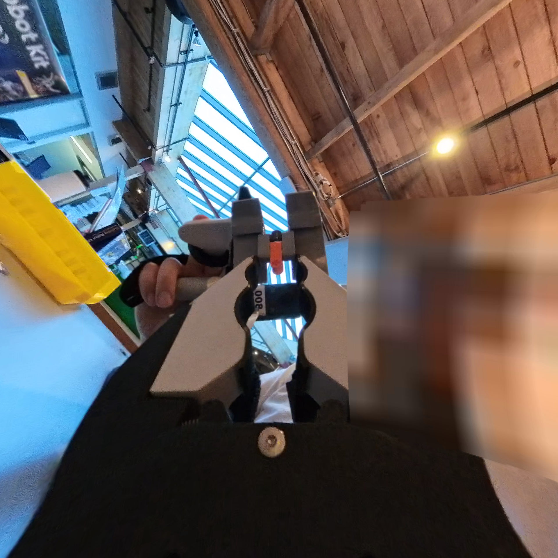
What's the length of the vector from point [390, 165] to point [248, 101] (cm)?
175.9 cm

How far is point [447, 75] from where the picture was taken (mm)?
1873 mm

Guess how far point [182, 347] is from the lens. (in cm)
7.7 cm

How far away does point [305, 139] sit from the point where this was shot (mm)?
2927 mm

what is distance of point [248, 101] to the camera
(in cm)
266.5 cm

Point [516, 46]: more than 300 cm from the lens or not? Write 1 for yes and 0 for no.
0

